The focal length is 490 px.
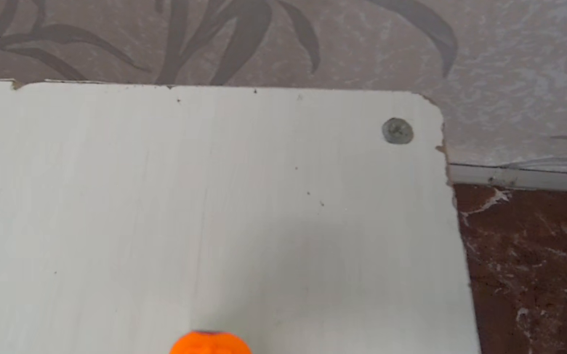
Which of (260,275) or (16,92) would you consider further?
(16,92)

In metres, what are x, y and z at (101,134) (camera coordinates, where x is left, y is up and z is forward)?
(0.083, 0.018, 0.210)

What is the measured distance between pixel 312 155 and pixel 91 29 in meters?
0.354

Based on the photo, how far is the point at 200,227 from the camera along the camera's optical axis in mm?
193

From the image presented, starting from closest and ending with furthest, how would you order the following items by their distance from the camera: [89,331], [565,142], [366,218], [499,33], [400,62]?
[89,331] < [366,218] < [499,33] < [400,62] < [565,142]

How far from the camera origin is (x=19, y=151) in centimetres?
20.4

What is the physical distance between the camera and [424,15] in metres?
0.440

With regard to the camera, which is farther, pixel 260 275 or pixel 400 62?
pixel 400 62

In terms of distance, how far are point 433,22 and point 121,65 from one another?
0.313 meters

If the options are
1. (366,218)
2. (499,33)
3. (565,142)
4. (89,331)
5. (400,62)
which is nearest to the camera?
(89,331)

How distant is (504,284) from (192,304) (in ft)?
1.481

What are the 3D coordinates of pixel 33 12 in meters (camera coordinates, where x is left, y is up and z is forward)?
(0.251, 0.153, 0.448)

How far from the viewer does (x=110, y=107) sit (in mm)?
216

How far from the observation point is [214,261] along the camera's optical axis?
0.616 ft

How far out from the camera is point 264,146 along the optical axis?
0.688ft

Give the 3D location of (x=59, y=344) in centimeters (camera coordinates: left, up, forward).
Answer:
(8.2, -5.7, 17.2)

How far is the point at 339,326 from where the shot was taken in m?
0.180

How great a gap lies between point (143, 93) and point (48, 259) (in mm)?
80

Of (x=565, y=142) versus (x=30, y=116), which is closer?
(x=30, y=116)

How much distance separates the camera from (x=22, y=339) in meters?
0.171

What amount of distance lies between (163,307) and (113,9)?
0.347 m

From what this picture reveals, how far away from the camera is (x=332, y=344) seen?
0.581ft

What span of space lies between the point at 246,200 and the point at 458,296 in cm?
8.2
